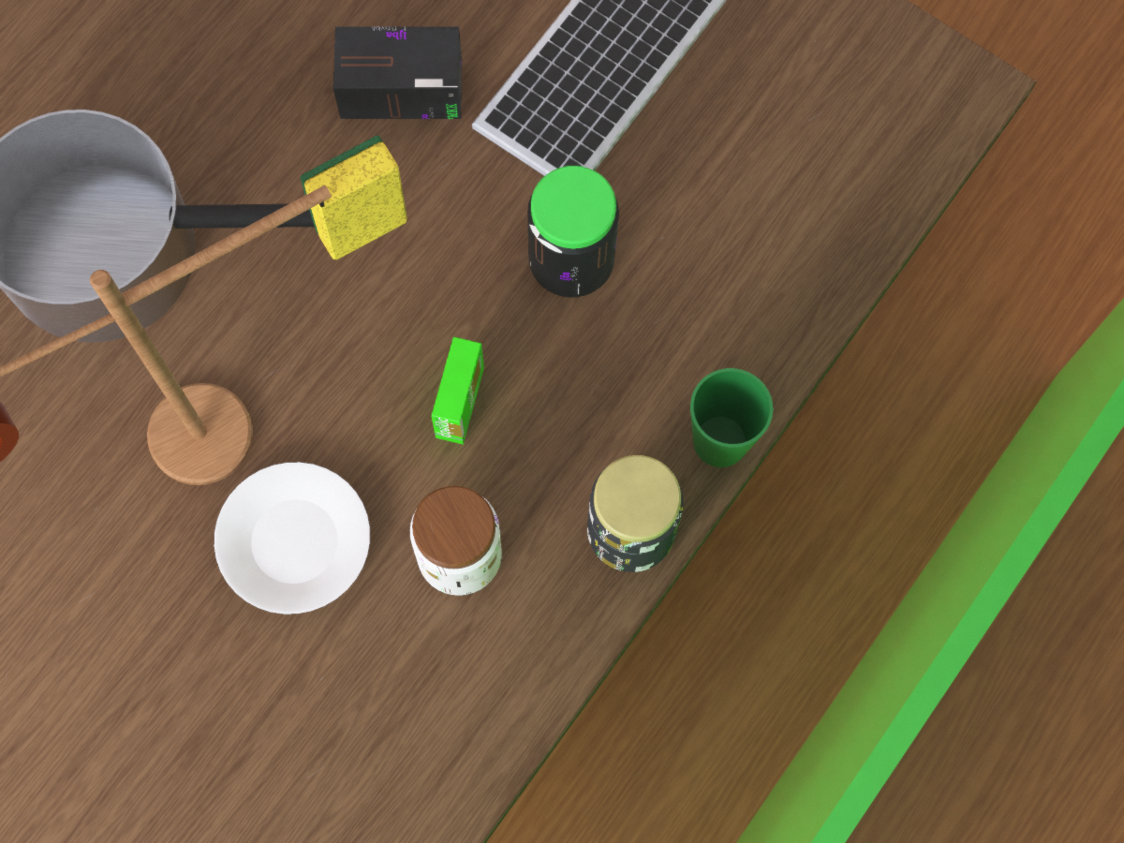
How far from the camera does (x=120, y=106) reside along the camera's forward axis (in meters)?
1.855

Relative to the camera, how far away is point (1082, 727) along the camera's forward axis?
2290 millimetres

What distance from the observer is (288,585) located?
1705 millimetres

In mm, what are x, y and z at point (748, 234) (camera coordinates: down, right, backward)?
(-189, 189, -1820)

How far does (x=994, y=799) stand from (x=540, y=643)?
0.843 metres

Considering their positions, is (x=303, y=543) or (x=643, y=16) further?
(x=643, y=16)

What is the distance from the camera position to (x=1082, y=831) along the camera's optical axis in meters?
2.252

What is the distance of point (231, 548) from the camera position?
1706 mm

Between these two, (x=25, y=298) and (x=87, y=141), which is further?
(x=87, y=141)

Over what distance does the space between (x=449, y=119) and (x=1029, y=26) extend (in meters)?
1.103

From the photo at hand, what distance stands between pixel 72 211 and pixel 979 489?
121.5 centimetres

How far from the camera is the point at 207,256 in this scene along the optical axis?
1412 mm

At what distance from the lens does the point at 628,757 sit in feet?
7.458

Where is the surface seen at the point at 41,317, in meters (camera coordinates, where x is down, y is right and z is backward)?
(-0.100, -0.501, -1.728)

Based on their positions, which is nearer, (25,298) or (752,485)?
(25,298)

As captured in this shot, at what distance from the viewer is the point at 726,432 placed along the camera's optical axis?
69.07 inches

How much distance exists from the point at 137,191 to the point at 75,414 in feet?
0.788
